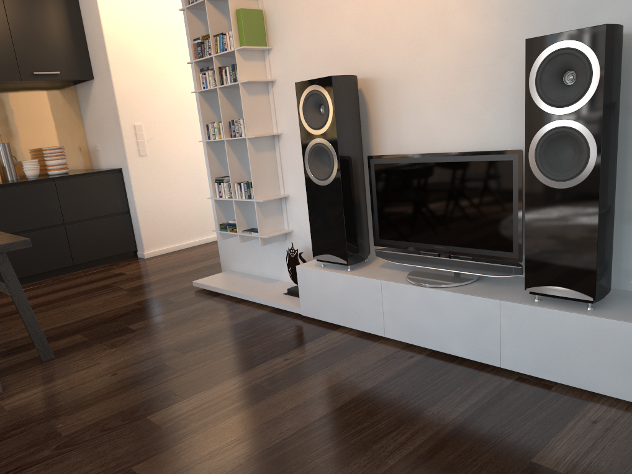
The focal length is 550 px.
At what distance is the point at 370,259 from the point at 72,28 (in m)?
3.86

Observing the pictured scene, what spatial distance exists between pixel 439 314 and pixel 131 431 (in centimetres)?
143

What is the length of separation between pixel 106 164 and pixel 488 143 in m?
4.21

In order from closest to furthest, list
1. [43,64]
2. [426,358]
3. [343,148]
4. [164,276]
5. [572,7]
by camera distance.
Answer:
[572,7], [426,358], [343,148], [164,276], [43,64]

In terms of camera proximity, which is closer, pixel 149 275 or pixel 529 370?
pixel 529 370

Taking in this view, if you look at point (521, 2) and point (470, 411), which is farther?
point (521, 2)

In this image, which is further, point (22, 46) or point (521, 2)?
point (22, 46)

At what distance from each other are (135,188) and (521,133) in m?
3.90

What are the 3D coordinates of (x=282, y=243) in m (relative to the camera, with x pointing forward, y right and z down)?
(3.82, -0.24, 0.05)

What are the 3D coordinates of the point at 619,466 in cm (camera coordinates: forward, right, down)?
(165, 94, 71)

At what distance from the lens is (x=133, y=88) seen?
525 centimetres

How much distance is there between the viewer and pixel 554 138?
6.69ft

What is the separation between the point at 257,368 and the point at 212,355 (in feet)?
1.10

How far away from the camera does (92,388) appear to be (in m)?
2.58

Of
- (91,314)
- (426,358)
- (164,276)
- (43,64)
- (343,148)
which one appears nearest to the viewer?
(426,358)

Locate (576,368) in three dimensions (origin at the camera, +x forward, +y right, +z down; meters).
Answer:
(2.09, 1.01, 0.51)

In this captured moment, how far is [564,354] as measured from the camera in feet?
6.95

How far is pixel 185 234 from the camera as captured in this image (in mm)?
5732

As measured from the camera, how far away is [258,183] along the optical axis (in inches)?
141

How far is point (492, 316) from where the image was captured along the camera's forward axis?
2318 mm

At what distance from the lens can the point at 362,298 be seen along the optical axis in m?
2.86

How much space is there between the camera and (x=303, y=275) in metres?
3.17

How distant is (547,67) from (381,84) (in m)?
1.07
